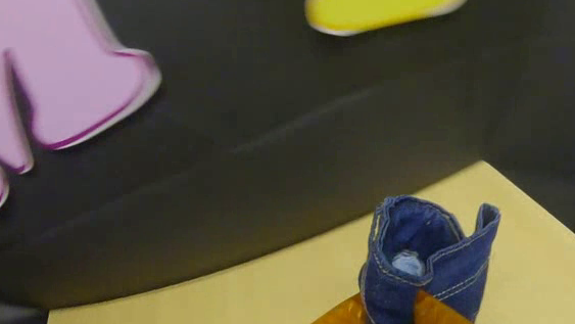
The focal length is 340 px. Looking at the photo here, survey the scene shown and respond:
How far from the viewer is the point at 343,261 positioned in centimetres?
36.3

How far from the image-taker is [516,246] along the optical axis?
261mm

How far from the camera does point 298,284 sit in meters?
0.362

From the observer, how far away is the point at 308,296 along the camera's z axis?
33.9 cm

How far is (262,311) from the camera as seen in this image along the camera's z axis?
34.9cm

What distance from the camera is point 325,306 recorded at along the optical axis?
0.320m

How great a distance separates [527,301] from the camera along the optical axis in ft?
0.689

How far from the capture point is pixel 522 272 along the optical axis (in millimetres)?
236
